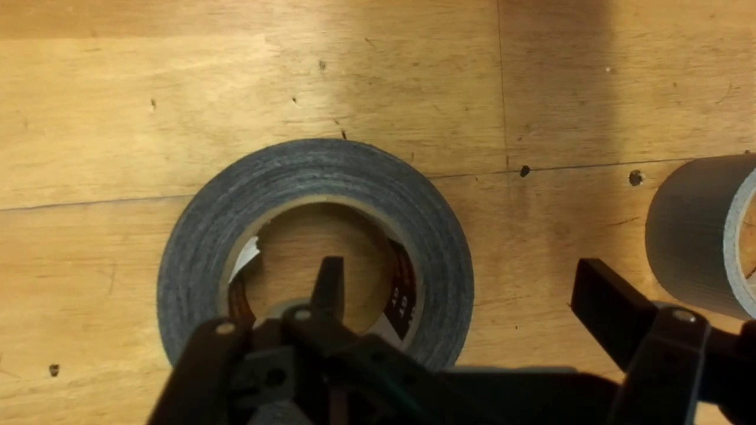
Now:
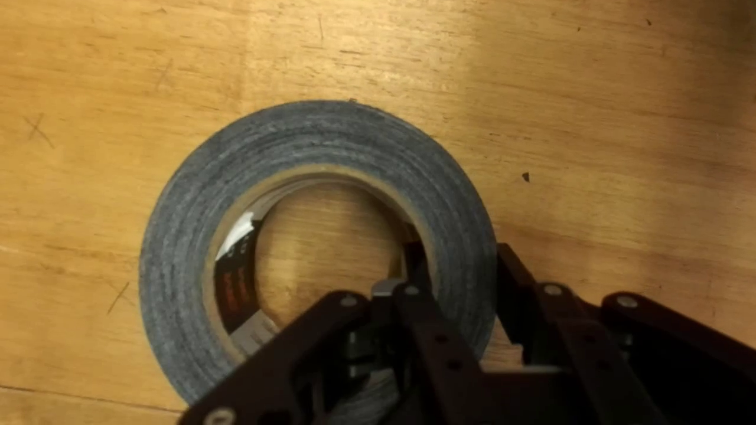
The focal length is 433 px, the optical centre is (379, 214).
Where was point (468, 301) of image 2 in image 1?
moved
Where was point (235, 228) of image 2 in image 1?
moved
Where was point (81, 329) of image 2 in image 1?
out of view
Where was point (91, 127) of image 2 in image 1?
out of view
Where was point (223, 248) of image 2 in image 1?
moved
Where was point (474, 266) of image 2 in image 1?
moved
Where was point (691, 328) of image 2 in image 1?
on the gripper
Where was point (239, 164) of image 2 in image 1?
moved
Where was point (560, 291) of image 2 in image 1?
on the gripper
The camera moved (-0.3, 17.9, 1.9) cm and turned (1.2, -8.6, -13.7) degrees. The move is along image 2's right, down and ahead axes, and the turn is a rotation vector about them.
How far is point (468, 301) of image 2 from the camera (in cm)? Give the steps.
Match in image 1: it moved, so can't triangulate
Estimated depth: about 15.4 cm
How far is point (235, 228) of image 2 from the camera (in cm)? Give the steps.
Match in image 1: it moved, so can't triangulate
Estimated depth: about 14.8 cm
